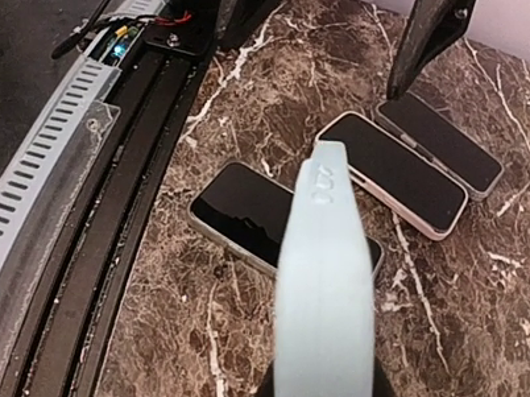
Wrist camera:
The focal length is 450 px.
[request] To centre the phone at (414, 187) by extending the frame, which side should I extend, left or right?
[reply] Right
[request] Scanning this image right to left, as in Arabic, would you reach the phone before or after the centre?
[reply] Before
